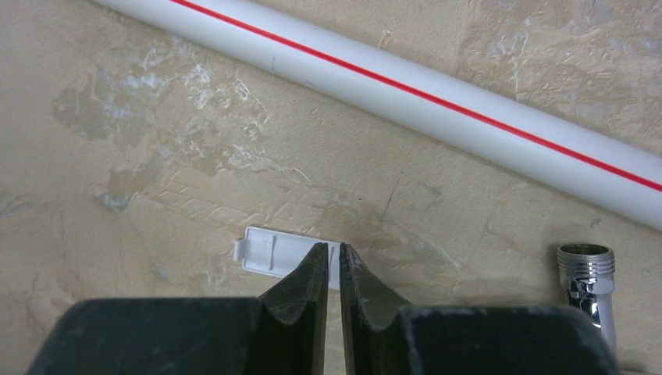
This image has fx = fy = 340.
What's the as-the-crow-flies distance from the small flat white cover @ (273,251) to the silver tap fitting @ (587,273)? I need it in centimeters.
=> About 13.8 centimeters apart.
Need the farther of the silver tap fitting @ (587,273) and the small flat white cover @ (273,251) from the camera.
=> The small flat white cover, I'd say.
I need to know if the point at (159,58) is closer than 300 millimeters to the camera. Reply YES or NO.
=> YES
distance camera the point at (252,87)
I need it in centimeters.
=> Estimated at 16.6 centimeters.
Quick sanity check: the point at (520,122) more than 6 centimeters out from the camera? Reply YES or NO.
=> YES
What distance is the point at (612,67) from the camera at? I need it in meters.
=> Looks like 0.139 meters.
